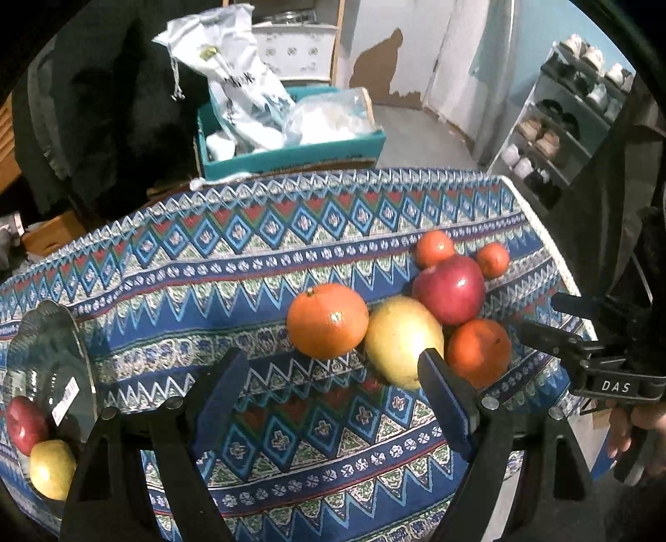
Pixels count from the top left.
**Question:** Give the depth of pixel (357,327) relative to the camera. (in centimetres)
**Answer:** It's 18.4 centimetres away.

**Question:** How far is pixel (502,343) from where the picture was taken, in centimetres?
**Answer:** That's 18.5 centimetres.

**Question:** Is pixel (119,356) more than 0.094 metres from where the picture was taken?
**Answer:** yes

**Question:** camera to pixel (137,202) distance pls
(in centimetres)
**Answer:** Estimated at 57.4 centimetres.

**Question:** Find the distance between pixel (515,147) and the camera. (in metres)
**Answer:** 0.776 metres from the camera.

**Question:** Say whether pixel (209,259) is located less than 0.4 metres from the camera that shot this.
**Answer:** yes

